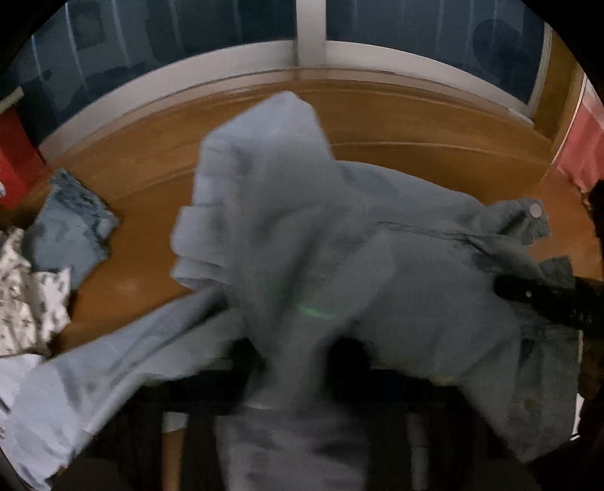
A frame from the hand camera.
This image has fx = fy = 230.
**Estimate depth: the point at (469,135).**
Approx. 0.263 meters

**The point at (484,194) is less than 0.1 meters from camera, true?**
No

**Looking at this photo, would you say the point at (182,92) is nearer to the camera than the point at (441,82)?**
Yes

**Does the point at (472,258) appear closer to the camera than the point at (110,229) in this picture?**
Yes

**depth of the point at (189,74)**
Approx. 0.233 meters

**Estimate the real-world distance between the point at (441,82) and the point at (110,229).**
Approx. 0.568 meters

